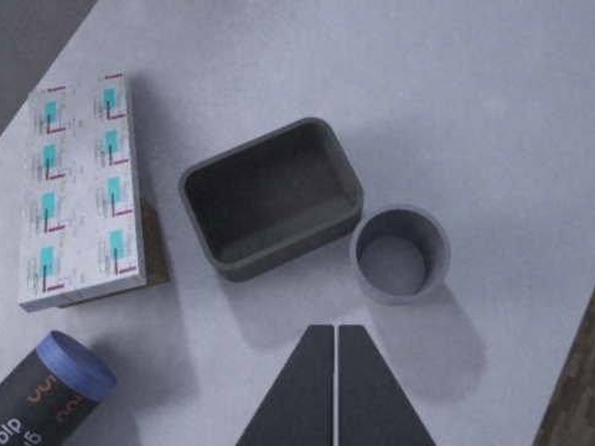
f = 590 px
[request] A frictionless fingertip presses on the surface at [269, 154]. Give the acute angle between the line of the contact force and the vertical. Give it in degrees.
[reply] 90 degrees
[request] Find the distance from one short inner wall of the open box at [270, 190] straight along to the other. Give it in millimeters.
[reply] 127 mm
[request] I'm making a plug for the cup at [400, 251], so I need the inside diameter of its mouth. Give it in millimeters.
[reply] 68 mm
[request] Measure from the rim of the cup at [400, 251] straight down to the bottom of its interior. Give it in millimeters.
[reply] 64 mm
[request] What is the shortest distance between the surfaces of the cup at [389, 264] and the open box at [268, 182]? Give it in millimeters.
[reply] 10 mm
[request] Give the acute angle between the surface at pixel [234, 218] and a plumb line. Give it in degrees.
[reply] 90 degrees
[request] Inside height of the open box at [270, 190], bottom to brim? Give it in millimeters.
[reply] 51 mm
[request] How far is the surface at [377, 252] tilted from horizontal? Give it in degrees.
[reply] 0 degrees
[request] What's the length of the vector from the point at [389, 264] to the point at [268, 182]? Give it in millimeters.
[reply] 132 mm
